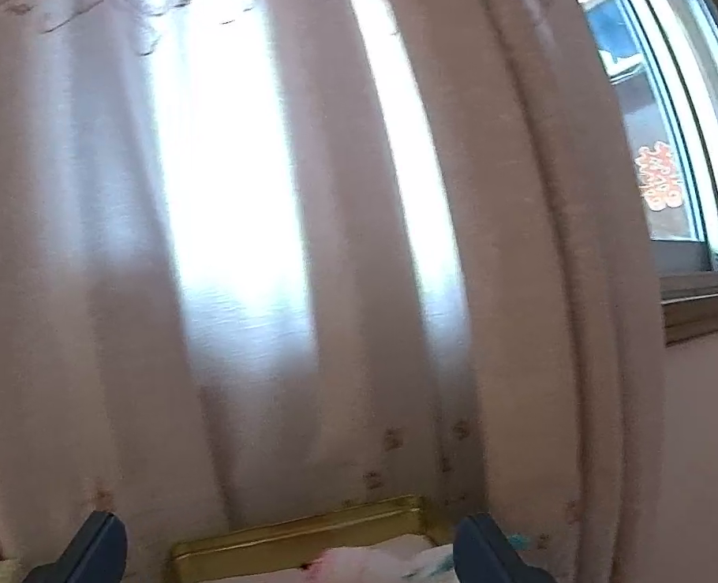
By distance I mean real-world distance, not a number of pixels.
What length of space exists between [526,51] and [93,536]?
1.218 feet

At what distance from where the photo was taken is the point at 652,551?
378 millimetres

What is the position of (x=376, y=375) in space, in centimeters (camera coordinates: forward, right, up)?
(38.0, 1.4, -6.6)

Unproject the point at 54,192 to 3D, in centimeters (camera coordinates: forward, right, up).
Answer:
(28.9, -20.7, 8.0)

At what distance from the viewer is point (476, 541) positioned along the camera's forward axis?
9.4 centimetres

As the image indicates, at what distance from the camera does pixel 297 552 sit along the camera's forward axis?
331mm

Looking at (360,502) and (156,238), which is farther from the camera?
(360,502)

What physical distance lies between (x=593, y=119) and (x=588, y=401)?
25.9 centimetres

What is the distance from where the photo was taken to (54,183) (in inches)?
11.38

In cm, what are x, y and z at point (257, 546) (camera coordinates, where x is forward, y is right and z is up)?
(32.3, -7.4, -19.1)

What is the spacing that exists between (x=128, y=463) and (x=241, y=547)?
0.11 metres

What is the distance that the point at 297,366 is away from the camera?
1.202ft

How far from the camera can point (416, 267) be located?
39.8 centimetres

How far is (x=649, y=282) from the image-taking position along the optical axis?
390 mm

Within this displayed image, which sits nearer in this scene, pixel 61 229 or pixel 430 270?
pixel 61 229

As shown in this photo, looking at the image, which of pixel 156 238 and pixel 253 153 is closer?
pixel 156 238

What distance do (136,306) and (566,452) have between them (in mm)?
313

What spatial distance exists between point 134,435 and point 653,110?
1158 mm

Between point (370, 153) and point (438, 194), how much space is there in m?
0.07

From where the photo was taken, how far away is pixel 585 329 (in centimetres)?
30.2

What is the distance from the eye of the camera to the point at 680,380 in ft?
1.96
